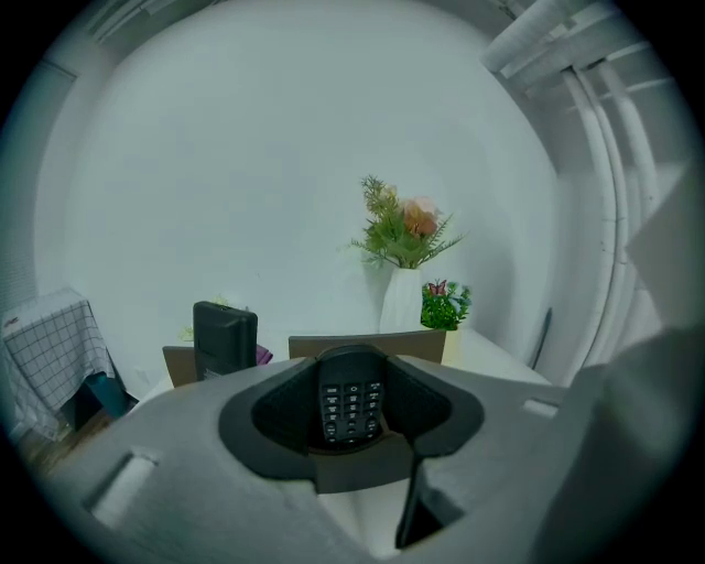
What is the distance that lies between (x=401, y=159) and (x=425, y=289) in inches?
13.66

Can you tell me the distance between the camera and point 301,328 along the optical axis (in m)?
0.432

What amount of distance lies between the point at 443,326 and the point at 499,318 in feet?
1.365

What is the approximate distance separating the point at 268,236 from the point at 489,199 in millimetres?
685

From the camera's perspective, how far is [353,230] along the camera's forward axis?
15.79 inches

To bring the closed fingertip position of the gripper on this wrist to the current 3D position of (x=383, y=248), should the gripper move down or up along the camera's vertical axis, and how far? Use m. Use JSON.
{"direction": "up", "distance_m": 0.107}

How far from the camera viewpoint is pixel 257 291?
39.8cm

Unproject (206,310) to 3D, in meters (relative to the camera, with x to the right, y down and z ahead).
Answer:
(-0.095, 0.020, 0.086)

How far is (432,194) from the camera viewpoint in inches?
16.05

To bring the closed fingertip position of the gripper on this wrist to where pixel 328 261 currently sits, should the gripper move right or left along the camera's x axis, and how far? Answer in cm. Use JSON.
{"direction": "left", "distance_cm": 6.8}

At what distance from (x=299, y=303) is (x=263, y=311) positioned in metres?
0.102

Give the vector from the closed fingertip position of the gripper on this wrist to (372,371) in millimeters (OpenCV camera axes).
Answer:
(4, 2, -19)

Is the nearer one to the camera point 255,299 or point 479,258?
point 255,299

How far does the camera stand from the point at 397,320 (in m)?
0.270

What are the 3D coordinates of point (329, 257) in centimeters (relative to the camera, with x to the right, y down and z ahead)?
(-5.8, -5.3, 40.7)

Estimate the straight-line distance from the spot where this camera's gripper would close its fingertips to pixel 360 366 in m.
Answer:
0.019

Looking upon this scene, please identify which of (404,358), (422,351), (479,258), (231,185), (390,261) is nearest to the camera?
(404,358)

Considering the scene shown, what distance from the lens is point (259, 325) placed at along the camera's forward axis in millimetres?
417

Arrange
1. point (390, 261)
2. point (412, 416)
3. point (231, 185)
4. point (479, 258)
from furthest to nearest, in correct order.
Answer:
1. point (479, 258)
2. point (231, 185)
3. point (390, 261)
4. point (412, 416)

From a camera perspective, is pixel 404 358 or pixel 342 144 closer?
pixel 404 358

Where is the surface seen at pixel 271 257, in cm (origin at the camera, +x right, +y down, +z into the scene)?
(-20.3, -5.4, 38.8)

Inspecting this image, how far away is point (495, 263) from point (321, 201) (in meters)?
0.600

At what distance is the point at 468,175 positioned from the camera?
16.07 inches

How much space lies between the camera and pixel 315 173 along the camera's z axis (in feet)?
1.191

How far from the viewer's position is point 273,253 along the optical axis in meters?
0.387

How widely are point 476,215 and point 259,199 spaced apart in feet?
2.052

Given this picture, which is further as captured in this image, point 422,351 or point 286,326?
point 286,326
